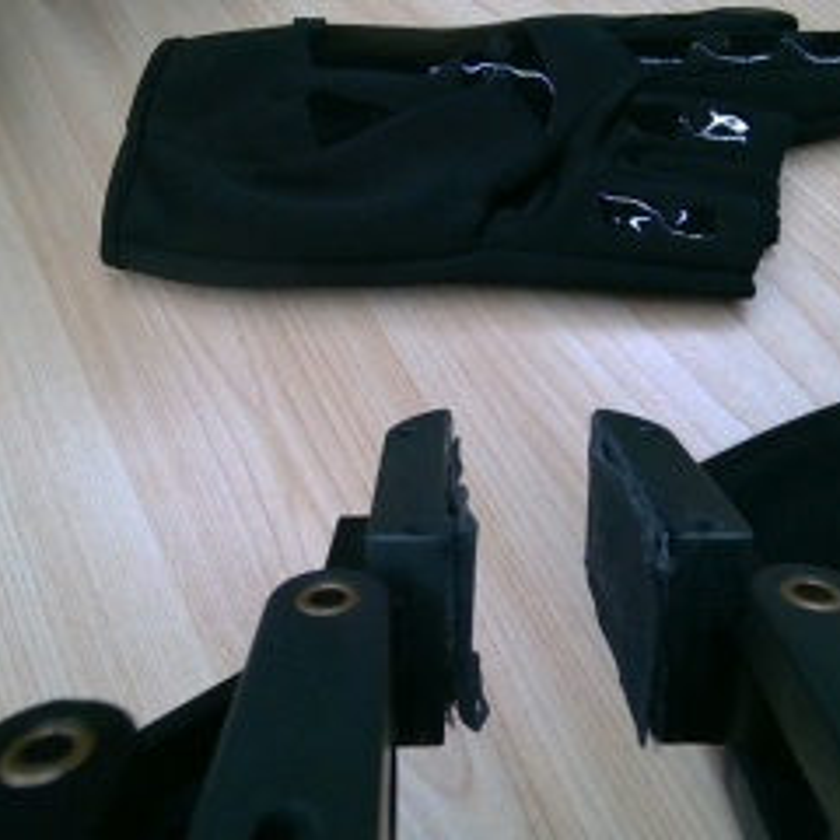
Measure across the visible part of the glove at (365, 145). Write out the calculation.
Physical size ≈ 18.5 cm
Edges: (122, 140), (783, 154)
Apparent size = sqrt((783 - 122)^2 + (154 - 140)^2) = 661 px
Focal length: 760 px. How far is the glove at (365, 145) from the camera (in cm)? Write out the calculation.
Depth = focal length * physical size / apparent size = 760 * 18.5 / 661 = 21.3 cm
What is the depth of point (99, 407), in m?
0.21
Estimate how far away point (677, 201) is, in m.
0.19
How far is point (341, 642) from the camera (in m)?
0.06
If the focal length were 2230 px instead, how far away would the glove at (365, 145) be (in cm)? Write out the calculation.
Depth = focal length * physical size / apparent size = 2230 * 18.5 / 661 = 62.4 cm
